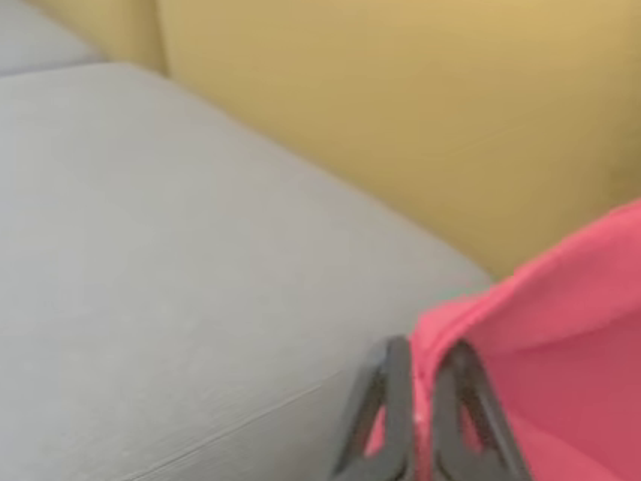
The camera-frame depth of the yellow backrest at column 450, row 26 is 87.7 centimeters.
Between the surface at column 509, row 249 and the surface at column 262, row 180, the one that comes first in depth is the surface at column 509, row 249.
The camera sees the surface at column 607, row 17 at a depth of 71.6 centimeters.
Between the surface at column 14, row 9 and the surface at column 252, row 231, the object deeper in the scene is the surface at column 14, row 9.
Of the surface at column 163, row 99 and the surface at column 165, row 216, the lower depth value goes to the surface at column 165, row 216.
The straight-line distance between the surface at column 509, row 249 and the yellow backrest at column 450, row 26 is 27.5 centimeters.
